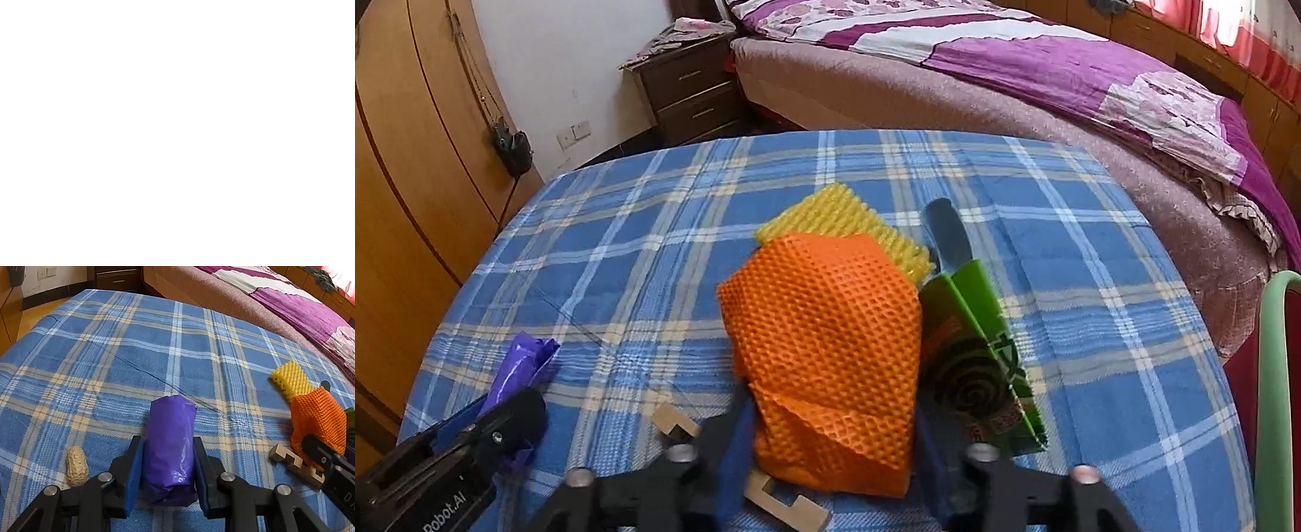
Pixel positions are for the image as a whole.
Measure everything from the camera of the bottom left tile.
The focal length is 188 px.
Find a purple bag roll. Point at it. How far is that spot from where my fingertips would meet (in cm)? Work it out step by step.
Where the fingertips would meet: at (169, 442), depth ≈ 13.1 cm
Purple bag roll: at (170, 448), depth ≈ 10.2 cm
Forward = object depth − fingertip depth = 10.2 − 13.1 = -2.9 cm
Right of the fingertips ≈ 0.1 cm
Down from the fingertips ≈ -0.4 cm
Distance = √(forward² + right² + down²) = √((-2.9)² + 0.1² + (-0.4)²) = 2.9 cm
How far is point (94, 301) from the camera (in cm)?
25.4
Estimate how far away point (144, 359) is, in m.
0.186
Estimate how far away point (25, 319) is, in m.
1.144
